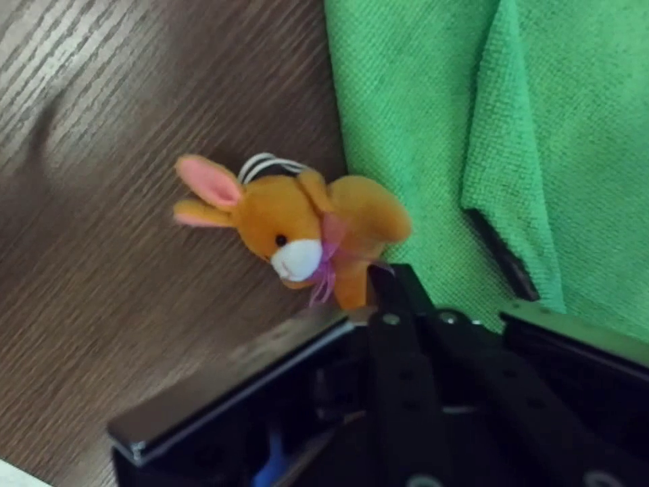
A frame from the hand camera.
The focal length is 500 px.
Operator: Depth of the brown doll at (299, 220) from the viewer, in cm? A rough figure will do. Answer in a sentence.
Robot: Measured from the camera, the brown doll at (299, 220) is 17 cm away.
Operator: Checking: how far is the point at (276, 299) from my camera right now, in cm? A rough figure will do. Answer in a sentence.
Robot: The estimated depth of the point at (276, 299) from the camera is 21 cm.
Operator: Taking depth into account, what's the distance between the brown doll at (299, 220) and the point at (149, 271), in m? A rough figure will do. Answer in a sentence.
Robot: The real-world distance between the brown doll at (299, 220) and the point at (149, 271) is approximately 0.07 m.
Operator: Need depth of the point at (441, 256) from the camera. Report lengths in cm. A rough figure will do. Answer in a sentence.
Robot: The estimated depth of the point at (441, 256) from the camera is 20 cm.
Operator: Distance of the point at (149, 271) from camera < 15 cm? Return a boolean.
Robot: false
